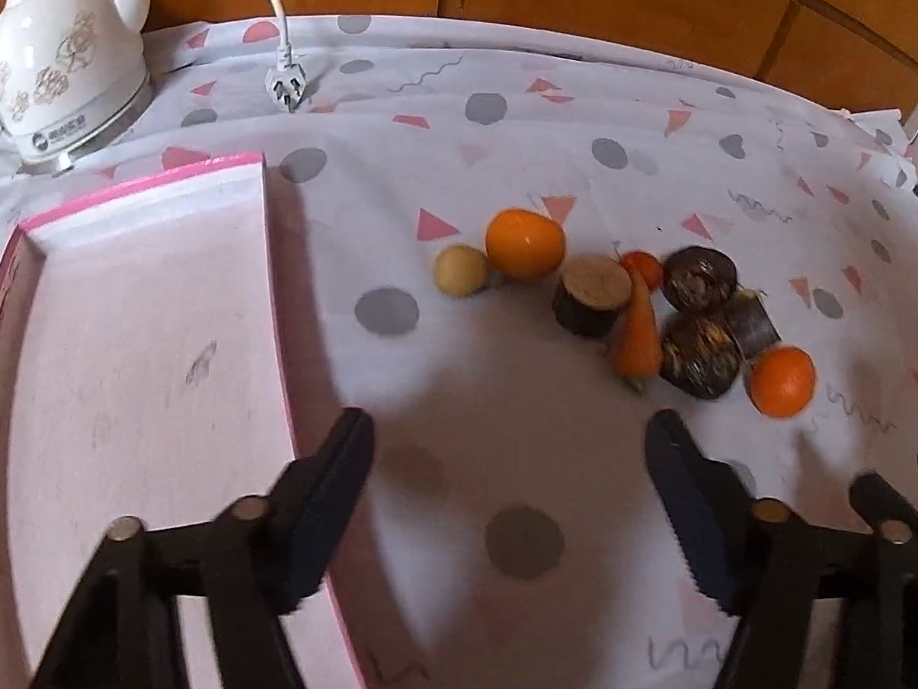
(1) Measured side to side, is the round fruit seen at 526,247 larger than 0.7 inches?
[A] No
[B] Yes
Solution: B
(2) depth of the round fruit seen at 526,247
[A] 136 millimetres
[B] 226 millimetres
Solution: B
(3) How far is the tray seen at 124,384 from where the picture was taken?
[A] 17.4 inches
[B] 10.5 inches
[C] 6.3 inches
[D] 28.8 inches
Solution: C
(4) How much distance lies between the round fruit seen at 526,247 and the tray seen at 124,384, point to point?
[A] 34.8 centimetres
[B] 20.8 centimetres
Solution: B
